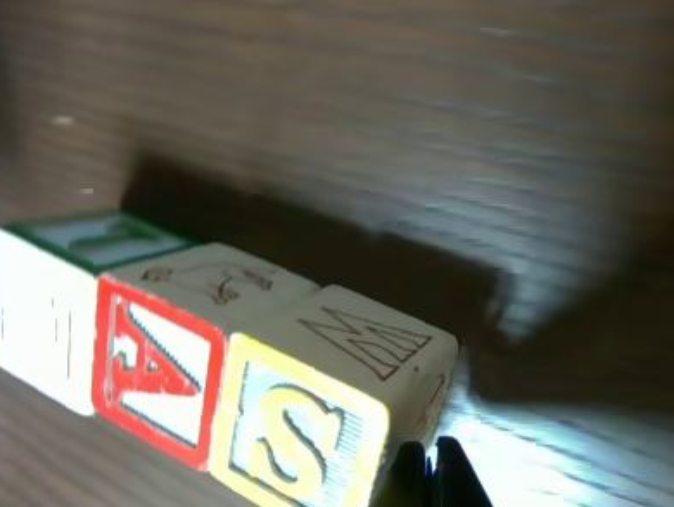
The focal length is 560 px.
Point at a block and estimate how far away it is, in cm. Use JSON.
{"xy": [50, 251], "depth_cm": 10.3}
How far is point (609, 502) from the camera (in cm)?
10.3
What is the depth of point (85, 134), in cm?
13.2
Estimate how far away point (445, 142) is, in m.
0.10
